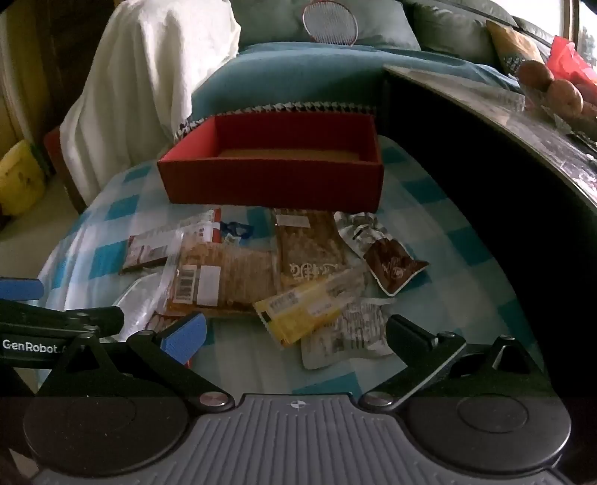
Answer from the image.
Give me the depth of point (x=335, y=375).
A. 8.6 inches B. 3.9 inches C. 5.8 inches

A. 8.6 inches

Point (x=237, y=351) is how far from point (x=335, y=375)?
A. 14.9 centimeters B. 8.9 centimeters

B. 8.9 centimeters

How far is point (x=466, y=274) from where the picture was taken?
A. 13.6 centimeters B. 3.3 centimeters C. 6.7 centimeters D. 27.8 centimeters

D. 27.8 centimeters

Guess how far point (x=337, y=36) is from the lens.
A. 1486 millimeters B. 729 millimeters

B. 729 millimeters

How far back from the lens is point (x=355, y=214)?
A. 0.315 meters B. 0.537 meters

A. 0.315 meters

